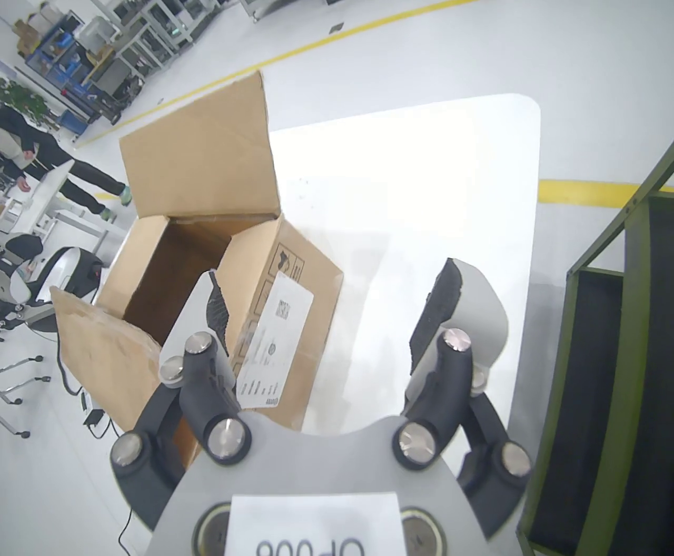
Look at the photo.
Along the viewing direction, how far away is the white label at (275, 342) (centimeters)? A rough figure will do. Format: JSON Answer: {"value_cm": 26}
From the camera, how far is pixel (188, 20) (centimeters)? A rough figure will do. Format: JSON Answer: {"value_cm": 373}
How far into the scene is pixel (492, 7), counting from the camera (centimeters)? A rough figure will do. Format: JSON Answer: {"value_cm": 128}
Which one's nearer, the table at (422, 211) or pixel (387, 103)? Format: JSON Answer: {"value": "table at (422, 211)"}
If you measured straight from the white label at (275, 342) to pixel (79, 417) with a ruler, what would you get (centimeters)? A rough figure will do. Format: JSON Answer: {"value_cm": 215}
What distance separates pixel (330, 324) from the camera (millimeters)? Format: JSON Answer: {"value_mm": 353}
